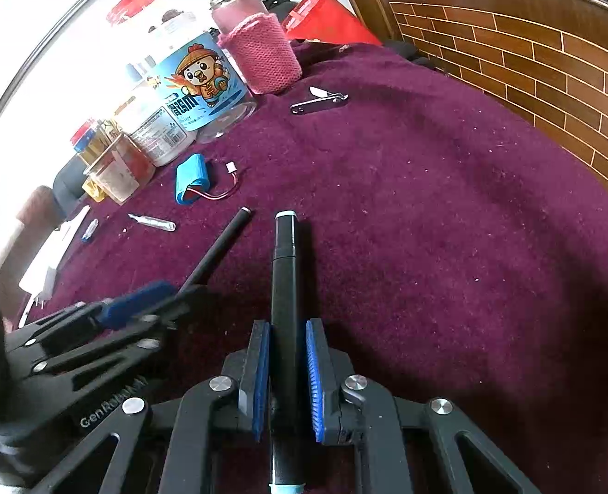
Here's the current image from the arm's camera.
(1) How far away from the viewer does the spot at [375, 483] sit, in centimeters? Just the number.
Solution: 4.3
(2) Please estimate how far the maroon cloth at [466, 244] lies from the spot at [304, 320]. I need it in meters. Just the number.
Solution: 0.088
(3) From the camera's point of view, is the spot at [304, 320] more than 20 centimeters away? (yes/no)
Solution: no
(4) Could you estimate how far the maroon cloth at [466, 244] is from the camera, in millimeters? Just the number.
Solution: 121
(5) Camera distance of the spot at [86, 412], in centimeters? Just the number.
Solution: 6.1
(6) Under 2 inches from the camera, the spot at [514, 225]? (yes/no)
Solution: no
